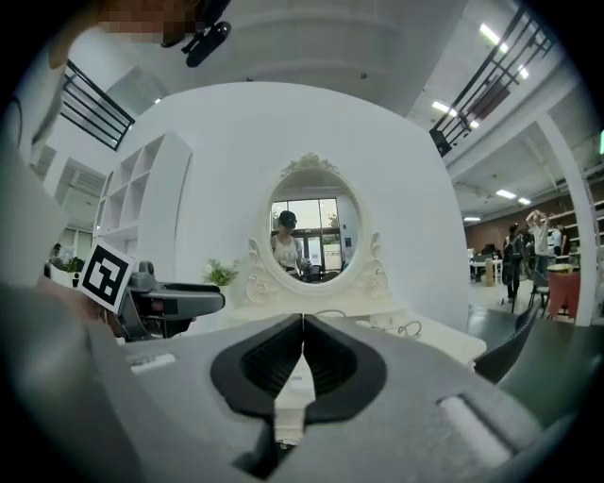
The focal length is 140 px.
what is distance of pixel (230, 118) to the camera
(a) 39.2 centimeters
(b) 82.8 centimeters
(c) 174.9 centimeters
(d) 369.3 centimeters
b

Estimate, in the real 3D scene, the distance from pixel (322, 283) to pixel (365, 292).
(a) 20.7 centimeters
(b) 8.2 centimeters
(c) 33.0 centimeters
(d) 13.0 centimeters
a

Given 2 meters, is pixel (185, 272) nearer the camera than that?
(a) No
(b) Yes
b

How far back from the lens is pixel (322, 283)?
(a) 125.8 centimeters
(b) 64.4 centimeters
b

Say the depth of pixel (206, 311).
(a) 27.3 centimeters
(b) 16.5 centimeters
b

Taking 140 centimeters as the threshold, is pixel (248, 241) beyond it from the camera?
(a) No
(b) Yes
a

